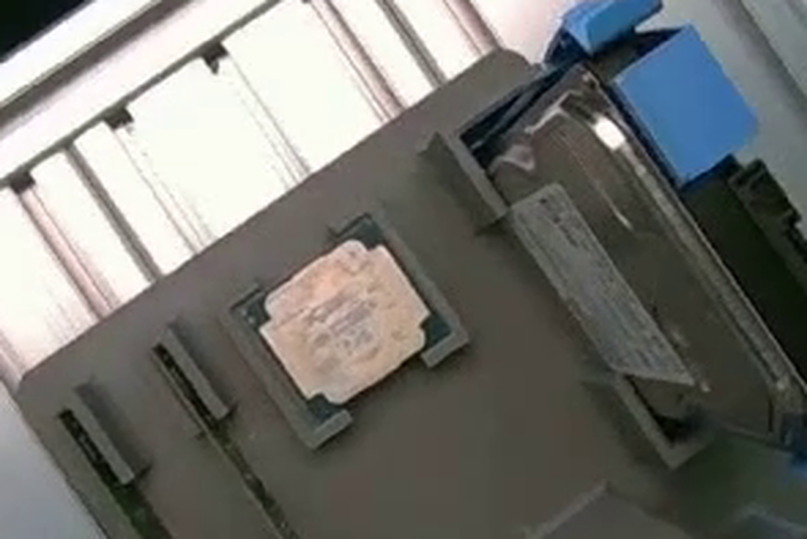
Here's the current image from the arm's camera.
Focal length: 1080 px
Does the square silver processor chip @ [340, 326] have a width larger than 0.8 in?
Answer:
yes
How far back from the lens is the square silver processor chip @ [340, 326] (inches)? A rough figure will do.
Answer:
Maybe 14 in.
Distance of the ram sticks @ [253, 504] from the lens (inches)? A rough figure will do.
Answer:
Somewhere near 14 in.
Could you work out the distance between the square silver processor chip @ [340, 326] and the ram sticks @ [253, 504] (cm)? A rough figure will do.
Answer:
approx 7 cm
